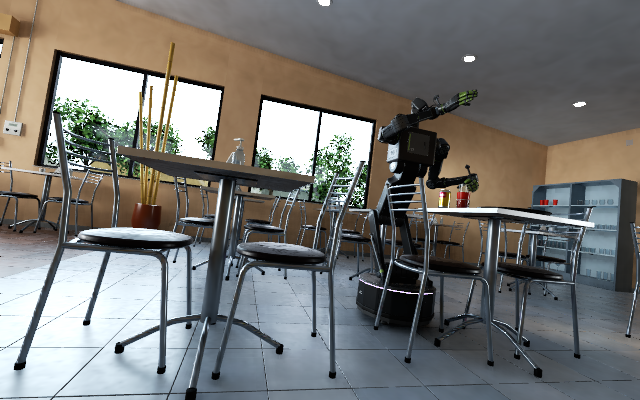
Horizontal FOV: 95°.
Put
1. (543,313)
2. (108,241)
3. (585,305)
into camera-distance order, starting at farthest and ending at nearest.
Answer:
(585,305)
(543,313)
(108,241)

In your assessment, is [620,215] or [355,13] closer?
[355,13]

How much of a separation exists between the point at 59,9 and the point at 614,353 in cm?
726.0

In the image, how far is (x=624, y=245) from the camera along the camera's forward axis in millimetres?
4886

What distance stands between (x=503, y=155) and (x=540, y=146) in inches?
41.85

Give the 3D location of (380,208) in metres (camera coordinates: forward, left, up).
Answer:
(2.174, -0.450, -0.063)

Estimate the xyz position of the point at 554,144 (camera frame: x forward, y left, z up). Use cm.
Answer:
(645.1, -517.1, 122.4)

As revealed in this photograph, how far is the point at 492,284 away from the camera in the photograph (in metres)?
1.669

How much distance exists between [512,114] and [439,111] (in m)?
4.887

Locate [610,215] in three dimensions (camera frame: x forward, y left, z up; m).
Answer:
(5.293, -5.256, -0.280)

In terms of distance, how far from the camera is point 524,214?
1387 mm

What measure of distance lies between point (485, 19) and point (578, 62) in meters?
1.524

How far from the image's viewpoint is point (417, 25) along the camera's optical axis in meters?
3.759

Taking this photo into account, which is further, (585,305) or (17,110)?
(17,110)

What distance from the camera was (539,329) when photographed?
7.016 ft

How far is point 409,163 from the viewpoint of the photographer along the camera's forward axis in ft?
6.613

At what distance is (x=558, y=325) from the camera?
7.580 feet

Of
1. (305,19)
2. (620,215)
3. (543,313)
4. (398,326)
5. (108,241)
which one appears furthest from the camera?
(620,215)

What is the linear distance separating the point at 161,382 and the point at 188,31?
5302 millimetres

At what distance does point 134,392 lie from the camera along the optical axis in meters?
0.923

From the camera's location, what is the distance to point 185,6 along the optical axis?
431.8 centimetres

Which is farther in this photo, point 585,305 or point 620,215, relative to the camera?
point 620,215

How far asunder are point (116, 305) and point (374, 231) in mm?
1644
